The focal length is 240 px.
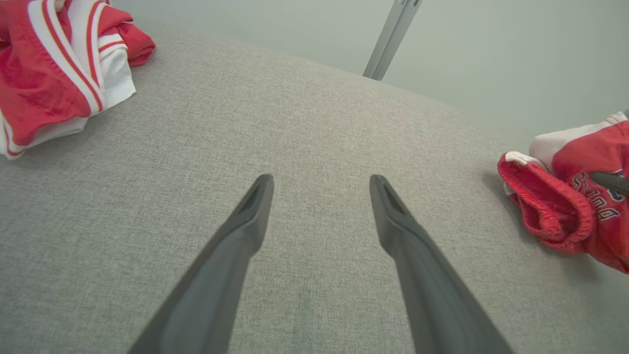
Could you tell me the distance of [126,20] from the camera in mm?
227

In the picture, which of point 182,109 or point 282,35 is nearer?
point 182,109

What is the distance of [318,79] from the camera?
0.337 meters

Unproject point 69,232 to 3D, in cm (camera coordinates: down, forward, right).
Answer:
(3.8, 13.9, -15.0)

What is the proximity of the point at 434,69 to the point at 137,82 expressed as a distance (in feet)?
2.154

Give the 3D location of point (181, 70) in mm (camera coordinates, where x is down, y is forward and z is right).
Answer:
(-112, 265, -149)

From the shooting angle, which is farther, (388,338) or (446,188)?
(446,188)

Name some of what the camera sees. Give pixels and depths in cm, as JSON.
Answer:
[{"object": "garment", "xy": [565, 206], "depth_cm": 22.1}]

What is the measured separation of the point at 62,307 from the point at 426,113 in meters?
0.426

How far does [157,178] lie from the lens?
0.175 m

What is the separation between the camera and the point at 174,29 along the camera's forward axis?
1.057 ft

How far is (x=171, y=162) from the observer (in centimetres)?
18.6

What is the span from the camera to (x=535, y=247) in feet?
0.781

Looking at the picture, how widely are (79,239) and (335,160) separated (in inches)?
7.78

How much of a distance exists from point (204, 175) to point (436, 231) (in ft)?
0.672

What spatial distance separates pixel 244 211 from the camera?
8.6 cm

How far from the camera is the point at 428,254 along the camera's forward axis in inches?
2.82

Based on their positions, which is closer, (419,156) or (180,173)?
(180,173)
